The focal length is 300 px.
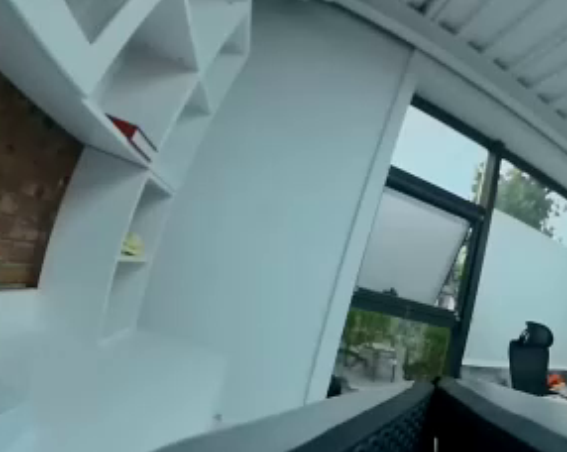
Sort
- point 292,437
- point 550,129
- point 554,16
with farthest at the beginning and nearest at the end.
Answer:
point 550,129 > point 554,16 > point 292,437

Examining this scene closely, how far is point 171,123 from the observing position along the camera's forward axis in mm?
928

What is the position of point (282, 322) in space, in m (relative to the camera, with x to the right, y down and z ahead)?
(-0.021, 0.453, 1.453)

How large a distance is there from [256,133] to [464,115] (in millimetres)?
1644

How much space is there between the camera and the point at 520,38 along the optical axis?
1.34 m

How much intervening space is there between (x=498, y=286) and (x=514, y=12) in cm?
205.3

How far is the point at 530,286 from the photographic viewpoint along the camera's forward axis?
196.0 cm

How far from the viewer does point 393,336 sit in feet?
6.38

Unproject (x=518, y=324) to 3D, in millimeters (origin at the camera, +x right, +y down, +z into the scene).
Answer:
(1900, 877, 1913)

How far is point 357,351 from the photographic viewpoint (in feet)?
6.34

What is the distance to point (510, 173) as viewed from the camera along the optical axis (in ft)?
6.74

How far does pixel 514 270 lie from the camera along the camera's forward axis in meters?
1.96

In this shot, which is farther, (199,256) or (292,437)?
(199,256)

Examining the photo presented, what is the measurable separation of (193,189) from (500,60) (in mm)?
2147

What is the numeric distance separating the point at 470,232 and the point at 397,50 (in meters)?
1.47

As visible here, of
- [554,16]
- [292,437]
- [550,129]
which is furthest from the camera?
[550,129]

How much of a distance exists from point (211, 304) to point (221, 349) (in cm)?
21.0

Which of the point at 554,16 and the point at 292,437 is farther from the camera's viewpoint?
the point at 554,16

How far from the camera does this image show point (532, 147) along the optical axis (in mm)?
1894

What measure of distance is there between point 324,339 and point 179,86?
3.969ft

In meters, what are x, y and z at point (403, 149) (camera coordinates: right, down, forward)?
(0.819, -0.562, 1.997)

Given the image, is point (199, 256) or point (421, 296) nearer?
point (199, 256)

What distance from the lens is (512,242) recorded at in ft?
6.54
